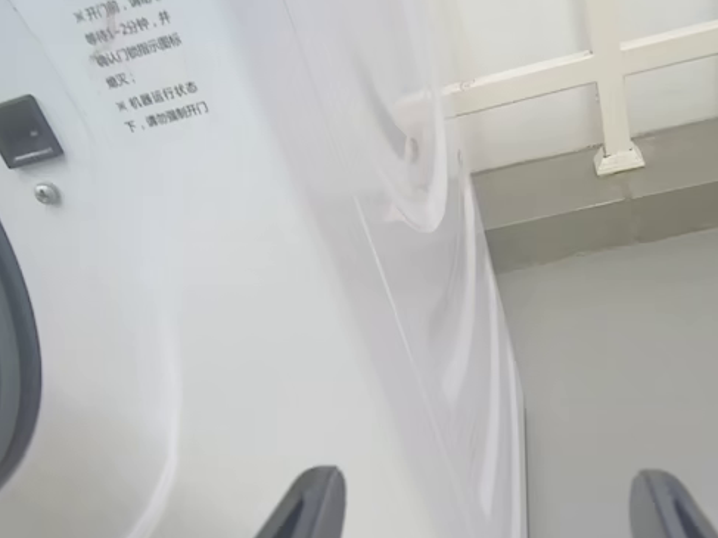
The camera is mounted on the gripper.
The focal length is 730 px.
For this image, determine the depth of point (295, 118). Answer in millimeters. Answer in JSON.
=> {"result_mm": 241}
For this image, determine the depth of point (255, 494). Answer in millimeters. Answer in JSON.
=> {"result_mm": 306}
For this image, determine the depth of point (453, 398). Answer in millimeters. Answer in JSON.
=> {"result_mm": 378}
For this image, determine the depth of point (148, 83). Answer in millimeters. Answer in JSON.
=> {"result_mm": 231}
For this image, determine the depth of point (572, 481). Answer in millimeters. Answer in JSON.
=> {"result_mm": 606}
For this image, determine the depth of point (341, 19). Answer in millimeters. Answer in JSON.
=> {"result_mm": 303}
